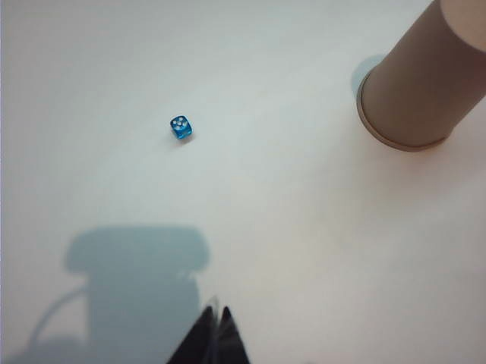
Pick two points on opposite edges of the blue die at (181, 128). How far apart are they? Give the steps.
True size ~ 1.5 cm
Edge pixels: (176, 117), (186, 136)
Size in the image = sqrt((186 - 176)**2 + (136 - 117)**2) = 21 px
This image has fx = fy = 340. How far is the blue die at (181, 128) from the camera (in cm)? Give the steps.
Distance from the camera = focal length * true size / size in the image = 340 * 1.5 / 21 = 24.3 cm
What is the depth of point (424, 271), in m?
0.226
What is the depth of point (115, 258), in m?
0.221
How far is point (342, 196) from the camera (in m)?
0.238
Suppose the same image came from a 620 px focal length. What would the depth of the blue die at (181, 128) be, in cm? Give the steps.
Distance from the camera = focal length * true size / size in the image = 620 * 1.5 / 21 = 44.3 cm
